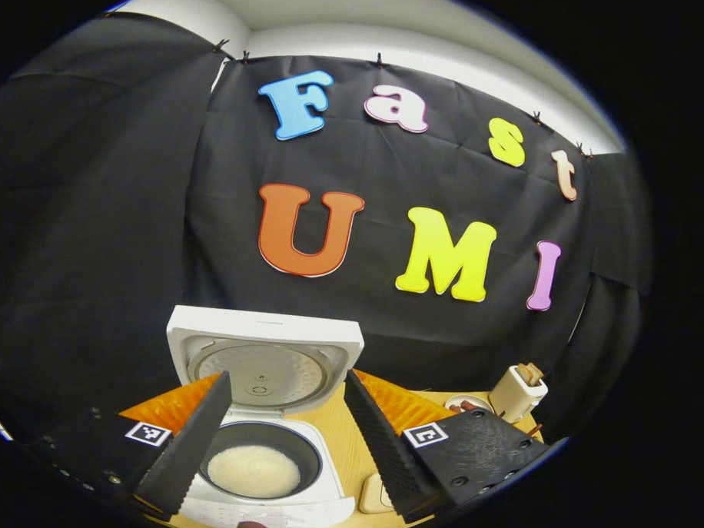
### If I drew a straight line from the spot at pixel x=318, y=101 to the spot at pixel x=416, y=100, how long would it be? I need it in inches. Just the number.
12.9

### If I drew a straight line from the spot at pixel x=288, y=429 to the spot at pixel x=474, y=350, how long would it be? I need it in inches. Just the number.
27.6

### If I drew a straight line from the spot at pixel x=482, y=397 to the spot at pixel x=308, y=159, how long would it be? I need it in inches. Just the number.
40.8

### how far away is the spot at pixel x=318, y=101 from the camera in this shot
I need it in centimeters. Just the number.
61.9

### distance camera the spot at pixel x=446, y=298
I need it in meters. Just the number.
0.717

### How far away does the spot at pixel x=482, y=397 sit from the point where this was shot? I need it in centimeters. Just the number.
63.8

